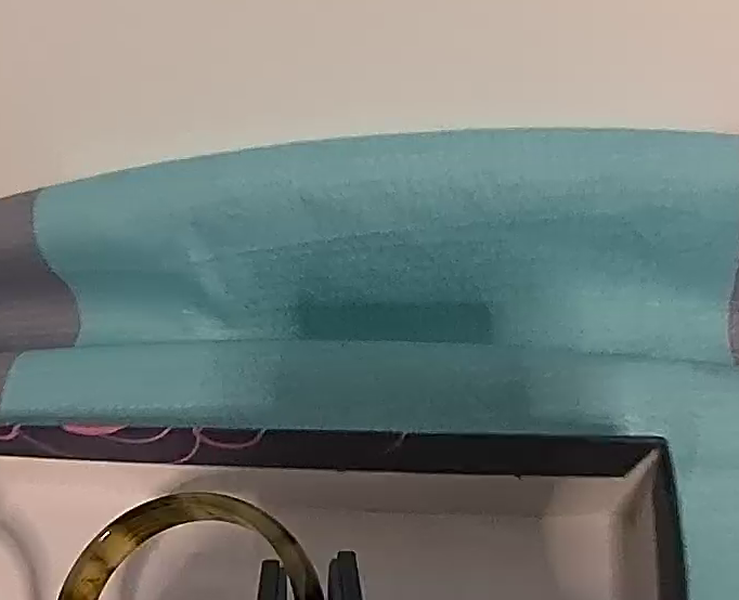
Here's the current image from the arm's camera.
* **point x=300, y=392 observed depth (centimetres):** 19.1
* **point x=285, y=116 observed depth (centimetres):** 21.7
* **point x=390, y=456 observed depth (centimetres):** 14.7
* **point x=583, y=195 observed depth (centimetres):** 19.7
